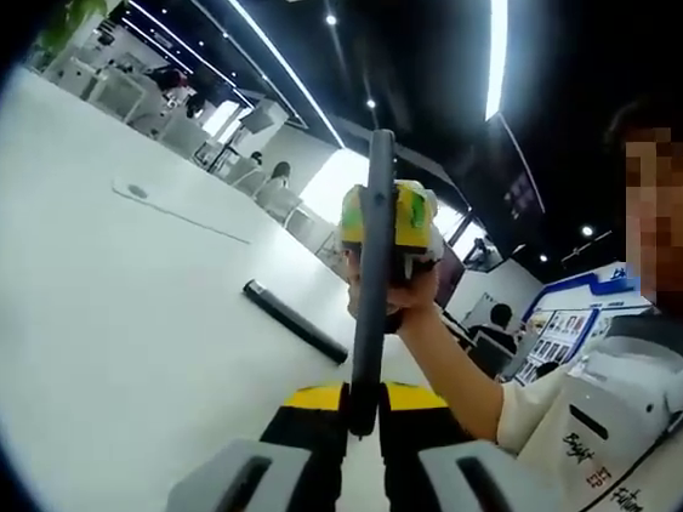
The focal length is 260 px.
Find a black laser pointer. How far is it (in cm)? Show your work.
Location: (295, 322)
Endpoints: (245, 284), (344, 359)
Size in the image = sqrt((344 - 245)^2 + (359 - 284)^2) = 124 px
Real size ≈ 14.7 cm
Distance from the camera = focal length * real size / size in the image = 260 * 14.7 / 124 = 30.8 cm
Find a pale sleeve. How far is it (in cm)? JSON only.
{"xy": [533, 415], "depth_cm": 24.9}
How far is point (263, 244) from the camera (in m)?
0.538
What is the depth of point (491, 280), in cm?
410.8
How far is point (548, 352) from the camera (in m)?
2.207
